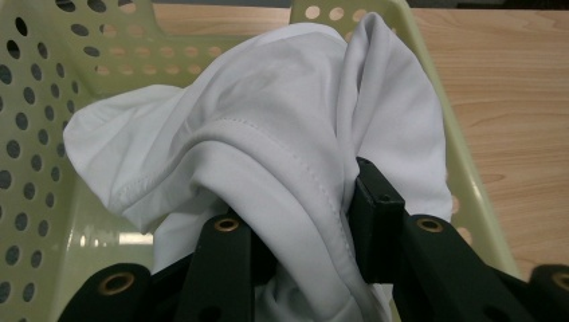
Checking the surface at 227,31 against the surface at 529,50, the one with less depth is the surface at 227,31.
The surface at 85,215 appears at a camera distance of 17 centimetres.
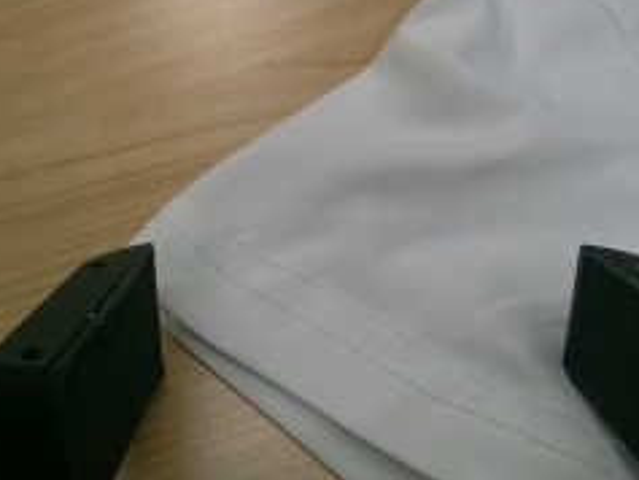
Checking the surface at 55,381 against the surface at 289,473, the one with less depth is the surface at 55,381.
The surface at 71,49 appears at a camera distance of 14 centimetres.
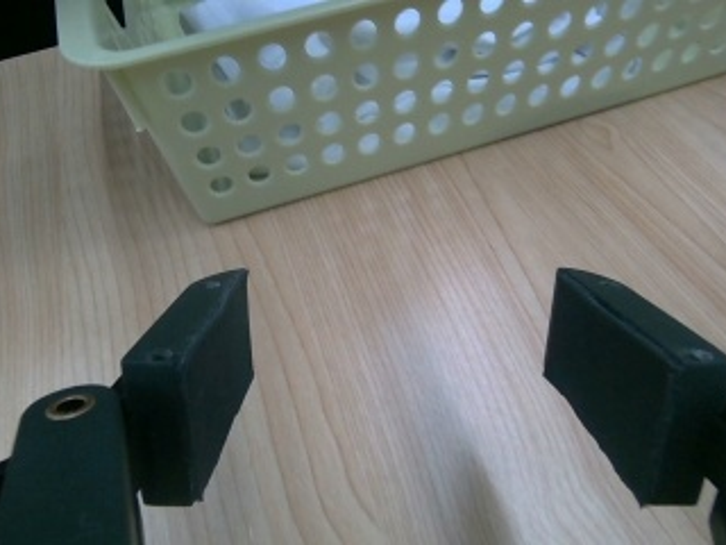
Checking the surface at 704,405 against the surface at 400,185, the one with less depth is the surface at 704,405.
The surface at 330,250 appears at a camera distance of 20 centimetres.
